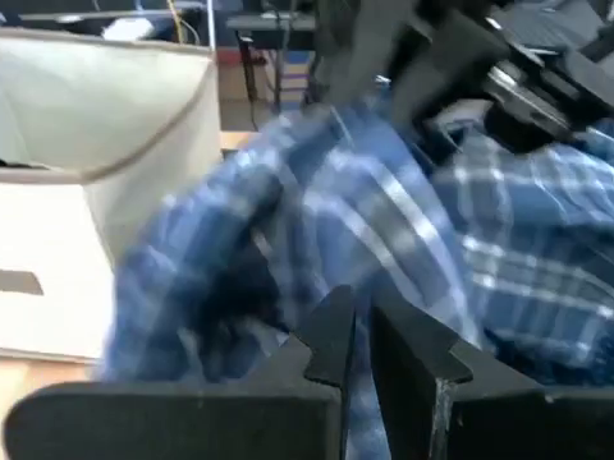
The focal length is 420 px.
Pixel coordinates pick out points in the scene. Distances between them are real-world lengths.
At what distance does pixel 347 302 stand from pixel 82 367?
39.0cm

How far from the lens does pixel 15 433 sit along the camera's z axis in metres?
0.04

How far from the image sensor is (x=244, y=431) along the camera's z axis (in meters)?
0.04

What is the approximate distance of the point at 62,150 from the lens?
0.57m

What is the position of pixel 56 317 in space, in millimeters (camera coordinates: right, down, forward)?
(-202, 71, 334)

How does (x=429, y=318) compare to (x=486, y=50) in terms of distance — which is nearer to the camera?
(x=429, y=318)

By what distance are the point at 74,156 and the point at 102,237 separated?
0.36 metres

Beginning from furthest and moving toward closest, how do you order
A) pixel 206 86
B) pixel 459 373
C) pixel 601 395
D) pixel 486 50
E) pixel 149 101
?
pixel 149 101
pixel 206 86
pixel 486 50
pixel 459 373
pixel 601 395

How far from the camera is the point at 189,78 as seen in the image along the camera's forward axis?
0.49 metres

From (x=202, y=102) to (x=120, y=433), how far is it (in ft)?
1.46

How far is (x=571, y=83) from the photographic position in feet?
0.57

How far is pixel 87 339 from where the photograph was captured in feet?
1.14

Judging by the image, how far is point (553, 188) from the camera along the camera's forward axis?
22.3 cm

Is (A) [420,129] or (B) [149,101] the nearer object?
(A) [420,129]

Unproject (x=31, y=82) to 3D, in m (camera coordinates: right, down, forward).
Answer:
(-0.346, -0.185, 0.522)

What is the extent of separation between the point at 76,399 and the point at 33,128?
64.4 centimetres

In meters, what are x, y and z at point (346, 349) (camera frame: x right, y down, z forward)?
(0.007, 0.020, 0.070)

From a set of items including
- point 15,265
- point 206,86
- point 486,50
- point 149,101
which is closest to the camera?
point 486,50

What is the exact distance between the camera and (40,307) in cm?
32.7

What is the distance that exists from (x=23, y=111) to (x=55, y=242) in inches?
14.66

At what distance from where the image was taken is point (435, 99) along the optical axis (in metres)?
0.17

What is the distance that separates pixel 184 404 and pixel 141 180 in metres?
0.31
